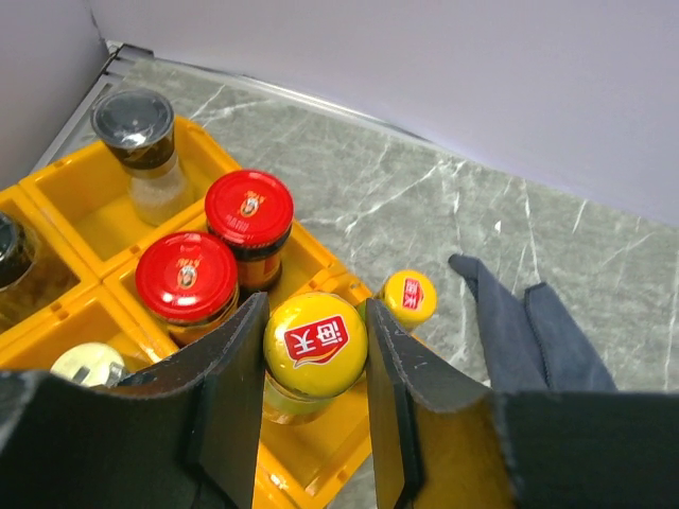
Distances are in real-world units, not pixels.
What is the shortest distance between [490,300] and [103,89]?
1.758 ft

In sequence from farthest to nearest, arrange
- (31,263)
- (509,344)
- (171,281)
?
(509,344) > (31,263) > (171,281)

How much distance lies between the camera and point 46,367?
1.067 ft

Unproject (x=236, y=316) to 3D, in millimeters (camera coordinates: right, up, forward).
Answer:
(-29, -17, 120)

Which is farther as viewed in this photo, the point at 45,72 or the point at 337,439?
the point at 45,72

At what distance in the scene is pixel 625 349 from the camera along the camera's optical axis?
0.474m

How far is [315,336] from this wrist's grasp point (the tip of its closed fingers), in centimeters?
2.6

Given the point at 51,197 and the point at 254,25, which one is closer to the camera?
the point at 51,197

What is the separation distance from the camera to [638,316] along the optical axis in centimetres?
49.7

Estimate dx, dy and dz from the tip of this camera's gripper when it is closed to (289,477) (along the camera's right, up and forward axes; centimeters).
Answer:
(-2.8, -13.7, 13.9)

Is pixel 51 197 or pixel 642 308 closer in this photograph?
pixel 51 197

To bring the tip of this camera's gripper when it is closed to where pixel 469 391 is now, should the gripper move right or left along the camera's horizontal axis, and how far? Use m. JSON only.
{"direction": "right", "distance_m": 0.028}

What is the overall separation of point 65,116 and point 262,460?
0.479 metres

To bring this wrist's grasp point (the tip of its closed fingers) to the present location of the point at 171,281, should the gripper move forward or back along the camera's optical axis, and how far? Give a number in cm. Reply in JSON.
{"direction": "forward", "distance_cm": 12.3}

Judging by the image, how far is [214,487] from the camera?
75 millimetres

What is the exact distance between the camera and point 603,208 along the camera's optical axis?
56.4 centimetres

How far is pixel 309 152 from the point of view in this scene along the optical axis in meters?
0.513

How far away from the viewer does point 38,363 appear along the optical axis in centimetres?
31.5

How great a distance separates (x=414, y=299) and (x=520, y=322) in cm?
26.4

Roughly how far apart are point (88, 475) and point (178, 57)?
616 mm

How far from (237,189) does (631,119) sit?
44.3 centimetres

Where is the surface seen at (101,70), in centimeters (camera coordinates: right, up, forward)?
(-31.3, 24.7, 54.3)

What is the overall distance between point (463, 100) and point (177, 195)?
13.60 inches

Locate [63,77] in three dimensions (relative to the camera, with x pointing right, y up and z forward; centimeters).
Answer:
(-32.8, 21.4, 49.0)

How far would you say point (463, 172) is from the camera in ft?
1.787

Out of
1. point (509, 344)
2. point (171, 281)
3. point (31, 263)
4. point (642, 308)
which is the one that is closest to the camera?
point (171, 281)

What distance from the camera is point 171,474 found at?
0.060 meters
